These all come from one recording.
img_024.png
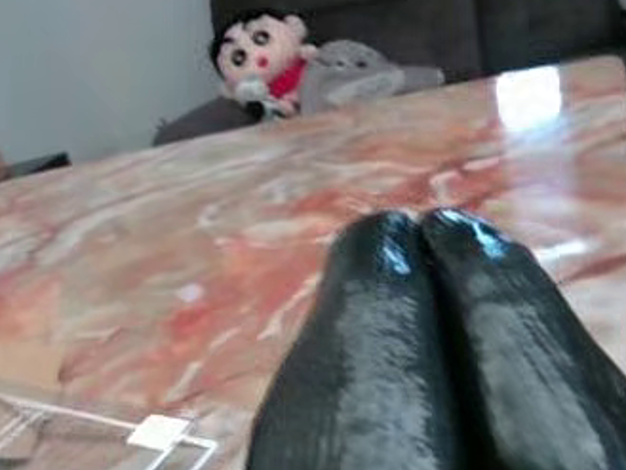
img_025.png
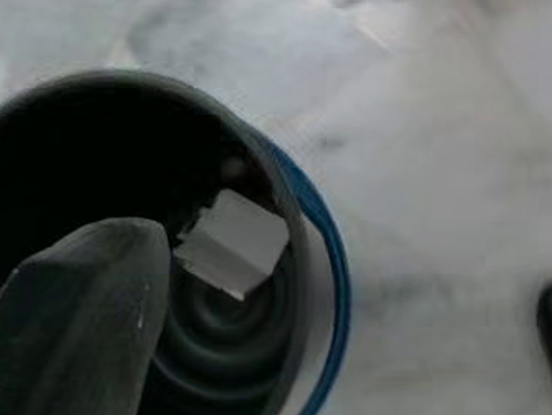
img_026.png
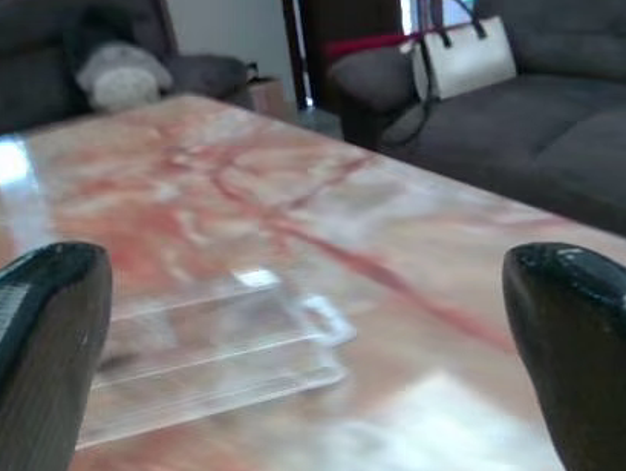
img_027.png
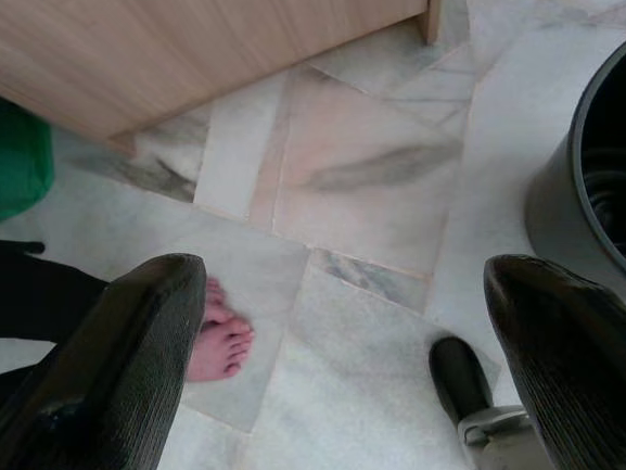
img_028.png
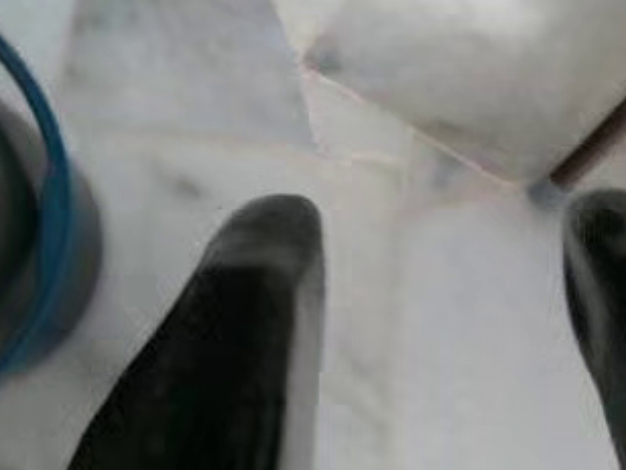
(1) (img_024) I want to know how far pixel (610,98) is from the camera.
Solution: 691 millimetres
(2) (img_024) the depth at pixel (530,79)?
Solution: 837 millimetres
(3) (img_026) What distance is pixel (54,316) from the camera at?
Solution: 73 millimetres
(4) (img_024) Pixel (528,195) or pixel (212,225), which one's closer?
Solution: pixel (528,195)
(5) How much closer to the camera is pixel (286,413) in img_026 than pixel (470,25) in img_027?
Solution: 409 millimetres
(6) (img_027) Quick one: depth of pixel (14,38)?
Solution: 493 millimetres
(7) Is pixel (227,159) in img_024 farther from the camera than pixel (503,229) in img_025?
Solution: yes
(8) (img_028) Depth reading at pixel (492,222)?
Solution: 706 millimetres
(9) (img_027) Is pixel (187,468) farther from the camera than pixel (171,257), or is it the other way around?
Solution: pixel (187,468)
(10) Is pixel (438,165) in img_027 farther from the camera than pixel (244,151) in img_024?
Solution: no
